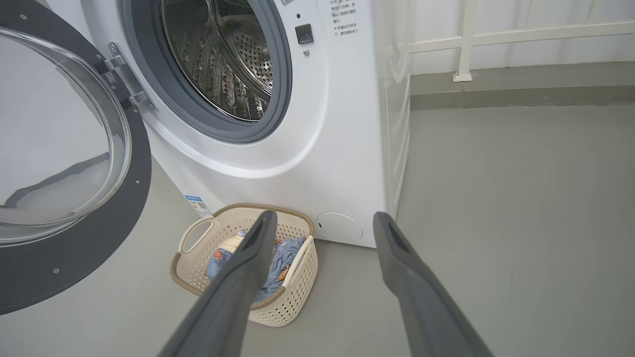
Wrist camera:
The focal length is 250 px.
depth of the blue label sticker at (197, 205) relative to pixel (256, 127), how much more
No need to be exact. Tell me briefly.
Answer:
The blue label sticker at (197, 205) is farther by 256 millimeters.
